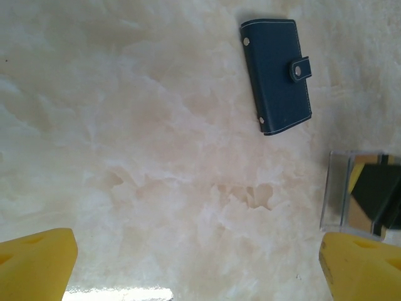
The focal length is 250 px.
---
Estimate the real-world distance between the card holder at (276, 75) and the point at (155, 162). about 0.143 meters
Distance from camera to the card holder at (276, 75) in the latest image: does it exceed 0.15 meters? yes
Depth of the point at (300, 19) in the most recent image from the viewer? about 0.277 meters
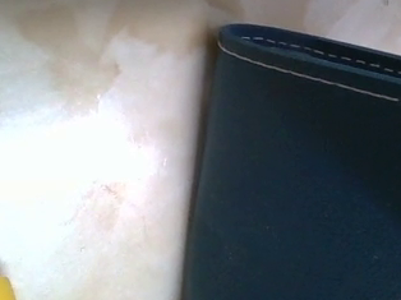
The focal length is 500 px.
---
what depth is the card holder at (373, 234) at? about 0.099 meters
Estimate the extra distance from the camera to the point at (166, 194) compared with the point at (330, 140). about 0.024 meters
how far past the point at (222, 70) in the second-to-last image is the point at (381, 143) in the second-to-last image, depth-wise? about 0.202 meters
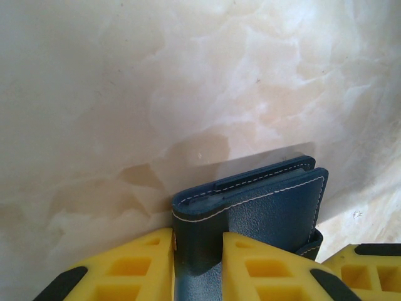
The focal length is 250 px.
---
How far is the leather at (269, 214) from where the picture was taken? about 0.098 meters
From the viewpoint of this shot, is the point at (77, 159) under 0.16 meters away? yes
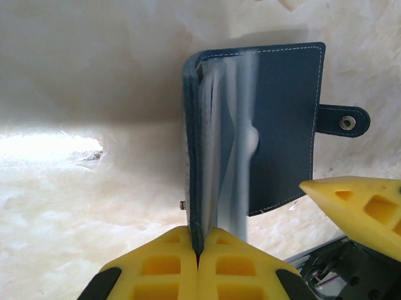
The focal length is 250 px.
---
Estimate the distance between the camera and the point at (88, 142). about 0.118 meters
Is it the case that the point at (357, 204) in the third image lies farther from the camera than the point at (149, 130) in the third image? yes
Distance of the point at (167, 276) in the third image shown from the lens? about 0.070 meters
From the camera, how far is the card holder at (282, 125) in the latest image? about 0.145 meters
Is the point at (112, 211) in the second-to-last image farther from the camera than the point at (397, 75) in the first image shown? no
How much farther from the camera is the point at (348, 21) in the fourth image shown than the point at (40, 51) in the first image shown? 0.023 meters
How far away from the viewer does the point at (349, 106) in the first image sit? about 0.349 meters
